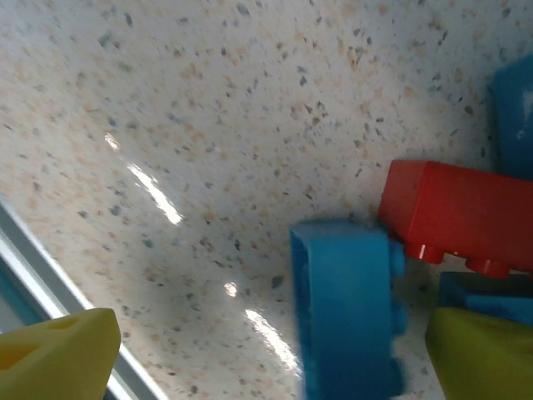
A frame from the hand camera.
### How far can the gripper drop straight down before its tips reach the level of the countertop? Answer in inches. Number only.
0.8

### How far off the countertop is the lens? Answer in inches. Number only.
4.3

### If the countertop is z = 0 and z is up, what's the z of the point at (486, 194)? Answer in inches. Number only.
1.2

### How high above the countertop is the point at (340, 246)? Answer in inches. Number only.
1.4

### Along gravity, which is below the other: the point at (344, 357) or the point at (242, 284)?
point at (242, 284)

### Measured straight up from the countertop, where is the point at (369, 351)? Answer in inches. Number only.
1.3

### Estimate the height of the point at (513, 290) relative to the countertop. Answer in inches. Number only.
0.6

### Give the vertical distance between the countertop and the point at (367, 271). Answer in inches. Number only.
1.4

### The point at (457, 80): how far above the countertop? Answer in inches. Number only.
0.0

